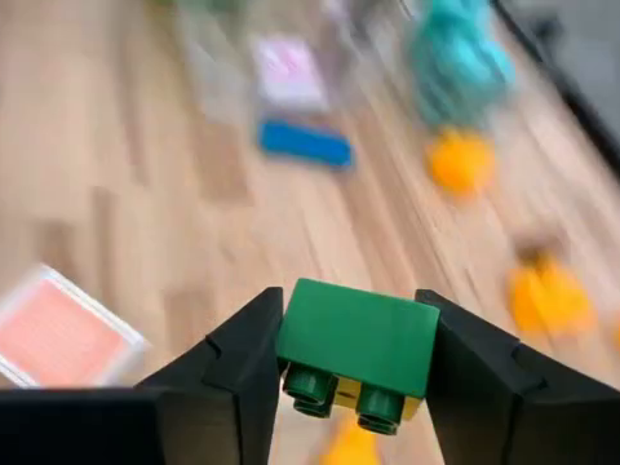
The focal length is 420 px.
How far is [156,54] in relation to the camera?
0.453 meters

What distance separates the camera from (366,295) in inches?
3.70

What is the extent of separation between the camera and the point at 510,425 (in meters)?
0.061

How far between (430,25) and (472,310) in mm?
339

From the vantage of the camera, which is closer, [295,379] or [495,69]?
[295,379]

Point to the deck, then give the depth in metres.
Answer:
[54, 328], 0.277 metres

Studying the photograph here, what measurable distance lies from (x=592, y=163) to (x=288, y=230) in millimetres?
441

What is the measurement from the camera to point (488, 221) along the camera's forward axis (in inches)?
17.91

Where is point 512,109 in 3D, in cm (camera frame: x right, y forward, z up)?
(27.6, 57.0, 16.8)

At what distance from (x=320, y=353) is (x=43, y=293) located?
271 mm

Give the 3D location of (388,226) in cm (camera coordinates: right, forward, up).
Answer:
(7.7, 41.6, 0.6)

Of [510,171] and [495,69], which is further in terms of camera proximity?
[510,171]

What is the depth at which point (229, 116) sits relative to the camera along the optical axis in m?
0.433

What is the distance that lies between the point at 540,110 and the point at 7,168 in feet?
2.090

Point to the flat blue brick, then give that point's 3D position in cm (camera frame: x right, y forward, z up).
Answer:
(302, 142), at (-0.7, 42.8, 9.1)

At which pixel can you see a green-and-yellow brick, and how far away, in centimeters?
(357, 349), 8.8 centimeters

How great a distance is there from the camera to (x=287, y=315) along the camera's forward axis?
9.3cm

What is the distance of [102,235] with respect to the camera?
0.337 metres

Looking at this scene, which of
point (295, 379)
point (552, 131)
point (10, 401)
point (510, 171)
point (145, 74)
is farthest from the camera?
point (552, 131)

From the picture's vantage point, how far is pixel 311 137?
0.433m
